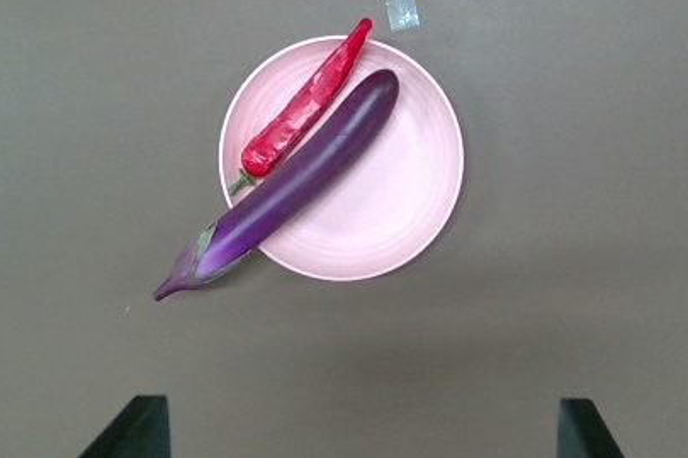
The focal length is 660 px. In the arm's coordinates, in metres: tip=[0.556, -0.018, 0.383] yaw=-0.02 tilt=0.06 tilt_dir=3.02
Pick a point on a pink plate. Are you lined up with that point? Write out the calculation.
Pink plate: at (389, 206)
Where the gripper would land: (421, 201)
Gap right in the picture ≈ -0.027 m
Gap up in the picture ≈ -0.005 m
Picture right, in the arm's axes = (cos(yaw), sin(yaw)) = (cos(-0.02), sin(-0.02)) = (1.000, -0.020)
Picture up, in the arm's axes = (-sin(yaw), cos(yaw)) = (0.020, 1.000)
Move = gap right × picture right + gap up × picture up = -0.027 × (1.000, -0.020) + (-0.005) × (0.020, 1.000) = (-0.027, -0.004) m
Goal = tip + move = (0.556, -0.018) + (-0.027, -0.004) = (0.529, -0.022) m
Distance to move = √((-0.027)² + (-0.004)²) = 0.027 m
Lined up (within 0.02 m)? 0.027 ≥ 0.02, so no
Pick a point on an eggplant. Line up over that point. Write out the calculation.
Eggplant: at (344, 138)
Where the gripper would land: (421, 201)
Gap right in the picture ≈ -0.057 m
Gap up in the picture ≈ 0.054 m
Picture right, in the arm's axes = (cos(yaw), sin(yaw)) = (cos(-0.02), sin(-0.02)) = (1.000, -0.020)
Picture up, in the arm's axes = (-sin(yaw), cos(yaw)) = (0.020, 1.000)
Move = gap right × picture right + gap up × picture up = -0.057 × (1.000, -0.020) + 0.054 × (0.020, 1.000) = (-0.056, 0.055) m
Goal = tip + move = (0.556, -0.018) + (-0.056, 0.055) = (0.500, 0.037) m
Distance to move = √((-0.056)² + 0.055²) = 0.078 m
Lined up to begin with (within 0.02 m)? 0.078 ≥ 0.02, so no
